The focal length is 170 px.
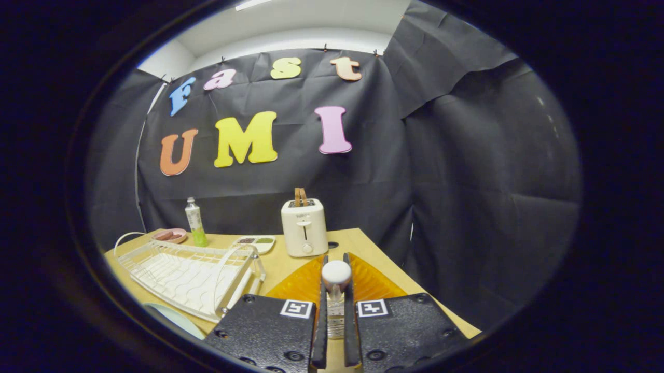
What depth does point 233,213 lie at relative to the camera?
69.7cm

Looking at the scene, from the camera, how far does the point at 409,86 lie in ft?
2.217

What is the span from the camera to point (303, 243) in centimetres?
43.4

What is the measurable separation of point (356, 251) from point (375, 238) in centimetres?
41.3

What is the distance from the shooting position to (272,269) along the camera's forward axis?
1.218ft

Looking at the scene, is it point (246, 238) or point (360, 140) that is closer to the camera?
point (246, 238)

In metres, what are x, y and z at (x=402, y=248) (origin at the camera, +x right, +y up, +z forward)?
(0.380, -0.382, 0.857)

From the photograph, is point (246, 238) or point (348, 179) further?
point (348, 179)

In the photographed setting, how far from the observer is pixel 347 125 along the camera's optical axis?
0.823 metres

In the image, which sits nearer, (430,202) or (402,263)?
(430,202)

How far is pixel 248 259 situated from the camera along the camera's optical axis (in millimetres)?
278

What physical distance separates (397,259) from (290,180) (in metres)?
0.778

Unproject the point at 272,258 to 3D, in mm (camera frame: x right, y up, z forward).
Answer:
(-192, -234, 435)

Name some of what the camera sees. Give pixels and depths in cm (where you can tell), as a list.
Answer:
- pink dish [169,235]
- green-and-white bottle [194,221]
- white wire dish rack [191,274]
- white toaster [305,228]: 43.3 cm
- table [358,241]: 54.5 cm
- orange ribbed basket [301,285]

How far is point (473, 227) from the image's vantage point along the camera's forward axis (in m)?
0.421

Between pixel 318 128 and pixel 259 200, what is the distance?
50.5 cm

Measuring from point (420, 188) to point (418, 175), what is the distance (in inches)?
3.13

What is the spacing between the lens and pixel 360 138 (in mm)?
843
